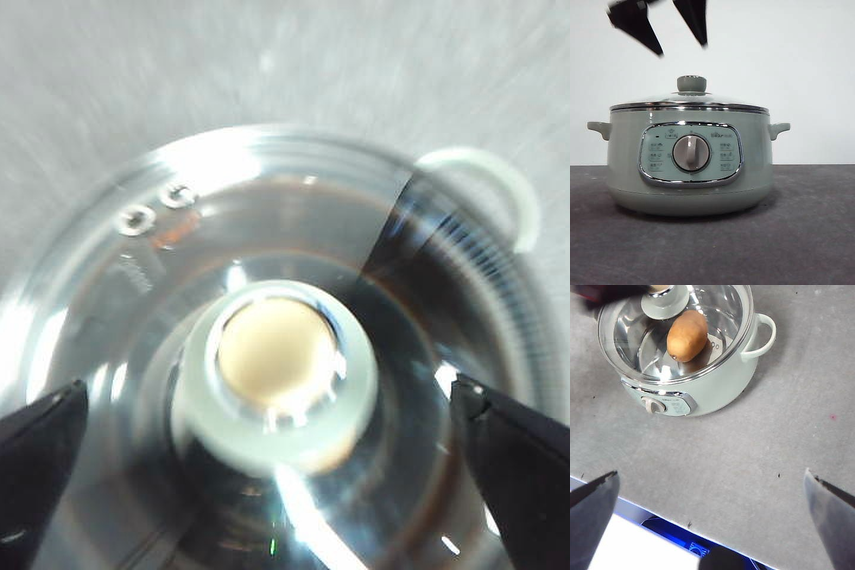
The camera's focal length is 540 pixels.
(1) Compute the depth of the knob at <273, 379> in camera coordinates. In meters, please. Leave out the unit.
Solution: 0.174
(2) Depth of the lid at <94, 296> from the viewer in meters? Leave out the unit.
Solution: 0.253
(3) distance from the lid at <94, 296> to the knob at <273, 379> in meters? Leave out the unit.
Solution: 0.120
